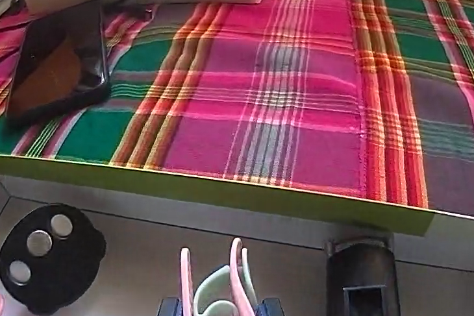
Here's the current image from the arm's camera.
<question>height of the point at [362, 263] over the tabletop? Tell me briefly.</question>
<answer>It's 0.9 in up.</answer>
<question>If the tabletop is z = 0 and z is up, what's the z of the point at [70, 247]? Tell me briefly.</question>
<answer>It's 0.6 in up.</answer>
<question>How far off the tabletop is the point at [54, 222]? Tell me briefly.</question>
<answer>It's 0.9 in up.</answer>
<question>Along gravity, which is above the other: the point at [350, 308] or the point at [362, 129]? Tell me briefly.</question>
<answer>It's the point at [350, 308].</answer>
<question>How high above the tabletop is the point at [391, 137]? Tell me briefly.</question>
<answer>Its height is 0.0 in.</answer>
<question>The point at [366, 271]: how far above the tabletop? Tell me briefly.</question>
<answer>It's 0.9 in up.</answer>
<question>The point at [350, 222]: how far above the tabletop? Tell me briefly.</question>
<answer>It's 0.9 in up.</answer>
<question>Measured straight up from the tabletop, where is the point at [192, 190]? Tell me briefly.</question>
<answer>It's 1.0 in up.</answer>
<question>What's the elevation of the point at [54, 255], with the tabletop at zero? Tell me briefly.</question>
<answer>Its height is 0.7 in.</answer>
